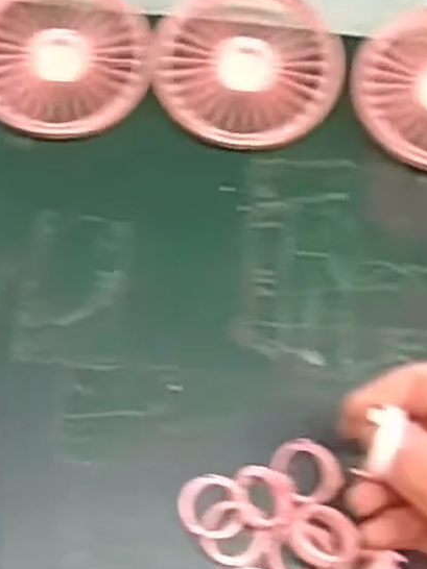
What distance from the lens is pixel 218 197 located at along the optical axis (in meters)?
0.418

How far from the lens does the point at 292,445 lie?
0.366 metres

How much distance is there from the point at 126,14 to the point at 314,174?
0.415ft

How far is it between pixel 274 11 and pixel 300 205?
104 millimetres

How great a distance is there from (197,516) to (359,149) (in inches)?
7.90

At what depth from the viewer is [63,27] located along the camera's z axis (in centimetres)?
43.8

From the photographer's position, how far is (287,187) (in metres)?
0.423

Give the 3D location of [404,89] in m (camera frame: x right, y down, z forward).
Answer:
(0.093, -0.094, 0.430)

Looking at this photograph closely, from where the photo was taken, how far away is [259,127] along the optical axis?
1.408 feet

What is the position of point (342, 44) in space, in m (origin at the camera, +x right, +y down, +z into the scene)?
(0.063, -0.118, 0.438)

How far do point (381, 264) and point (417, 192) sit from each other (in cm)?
4.3

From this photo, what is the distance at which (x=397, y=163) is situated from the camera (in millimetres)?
427

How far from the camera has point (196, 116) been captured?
0.428 metres

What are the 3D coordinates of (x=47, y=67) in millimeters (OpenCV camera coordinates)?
(-84, -108, 430)

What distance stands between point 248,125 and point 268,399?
0.137 m

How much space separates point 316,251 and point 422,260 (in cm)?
5.0

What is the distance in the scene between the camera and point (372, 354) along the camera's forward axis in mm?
392

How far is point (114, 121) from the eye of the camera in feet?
1.400
